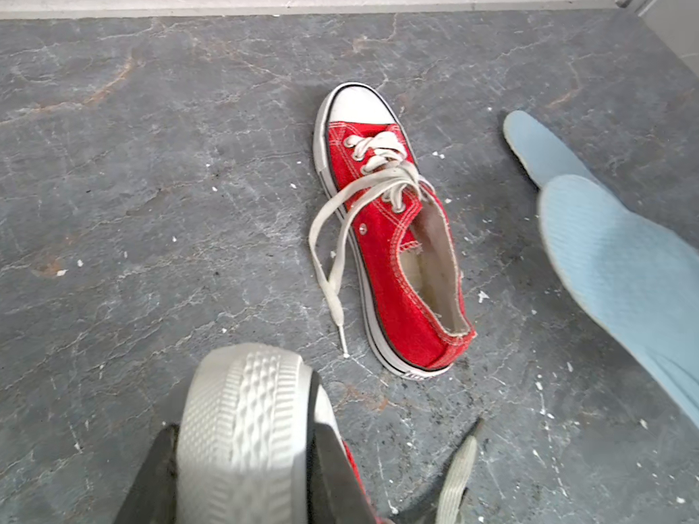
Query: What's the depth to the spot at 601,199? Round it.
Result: 36 centimeters
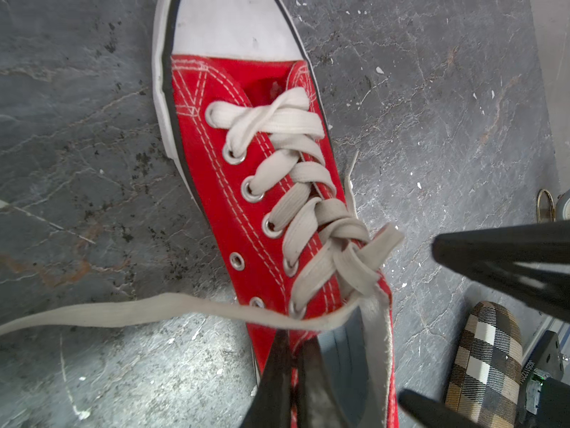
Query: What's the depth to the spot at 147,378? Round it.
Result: 13 centimeters
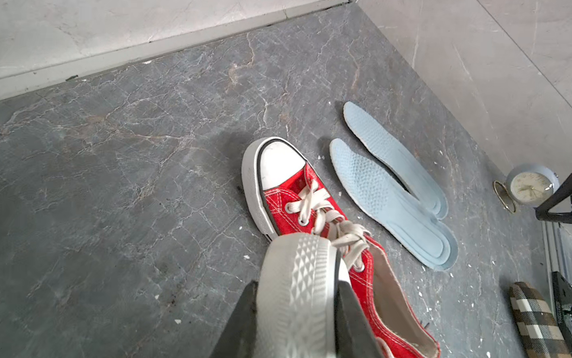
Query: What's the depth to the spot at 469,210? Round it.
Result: 51 centimeters
